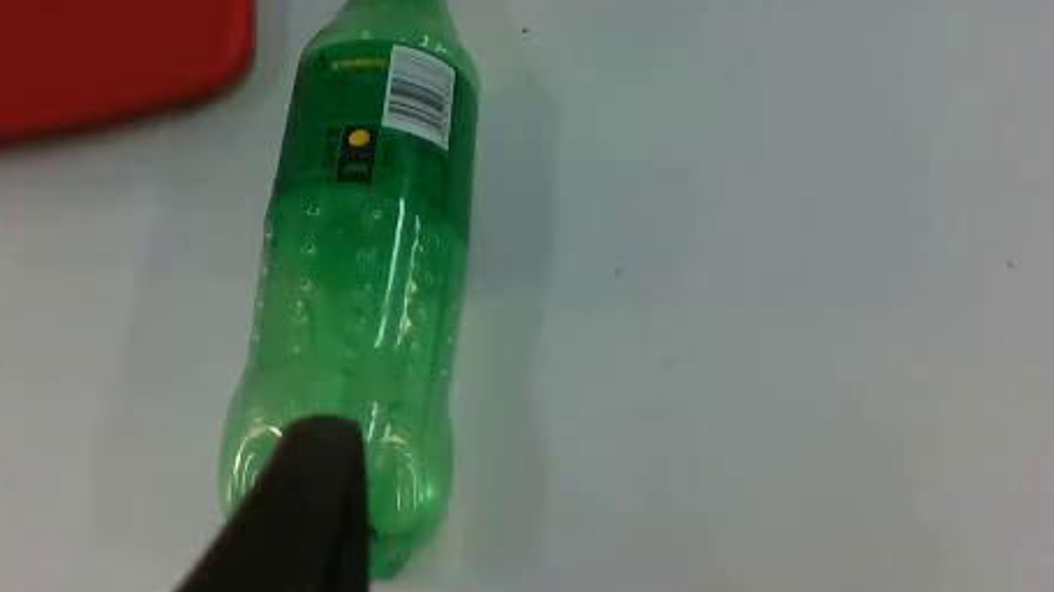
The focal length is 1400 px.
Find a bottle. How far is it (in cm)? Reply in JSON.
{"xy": [361, 283], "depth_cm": 39.3}
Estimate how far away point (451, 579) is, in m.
0.399
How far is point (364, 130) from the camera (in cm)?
42.8
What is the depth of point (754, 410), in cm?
42.8
